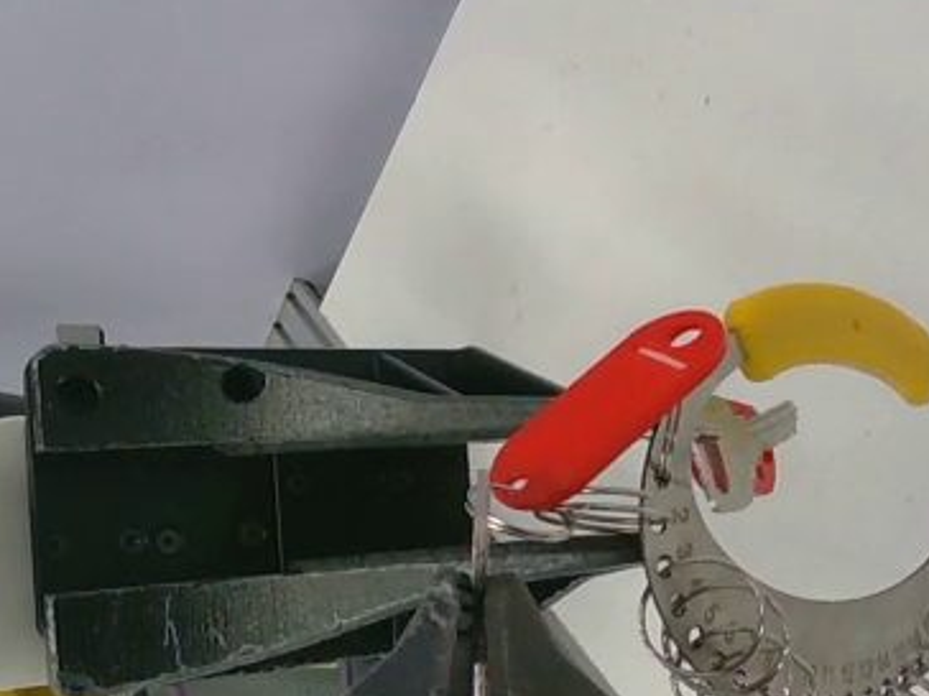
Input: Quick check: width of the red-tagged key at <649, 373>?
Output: Around 1.4cm.
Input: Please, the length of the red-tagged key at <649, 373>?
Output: Around 4.9cm.
